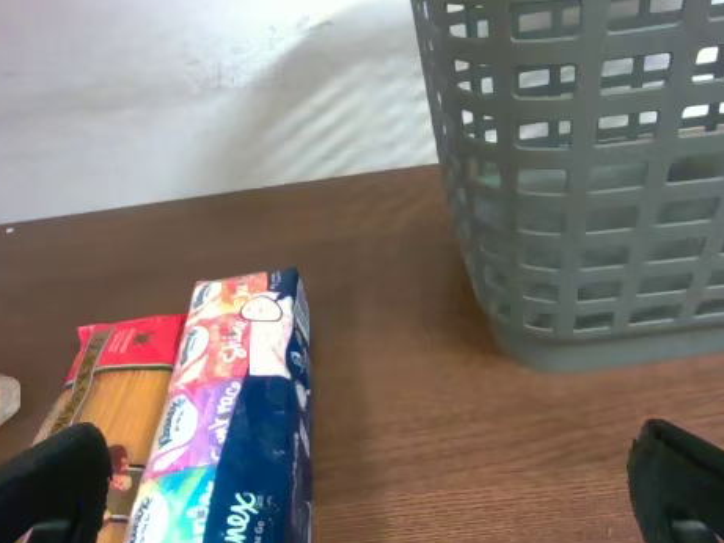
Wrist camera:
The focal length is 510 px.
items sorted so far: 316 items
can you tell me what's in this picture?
a grey plastic basket, a colorful kleenex pack and a packet that looks like spaghetti sit on a brown wooden surface by a white wall, with dark gripper fingers at the edges.
Is the distance from the camera to point (178,40) smaller than the distance from the camera to point (460,441)?
No.
Which one is more in the foreground, point (270,212) or point (305,322)?
point (305,322)
Distance, point (270,212) to the white wall near (151,82), in mm?
189
The white wall near (151,82) is how far from the camera, in mm?
558
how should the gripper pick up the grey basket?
pinch it by the thin rim or wall and lift gently so it stays upright.
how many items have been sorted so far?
316 items have been sorted so far.
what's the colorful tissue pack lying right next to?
a red and yellow pasta packet
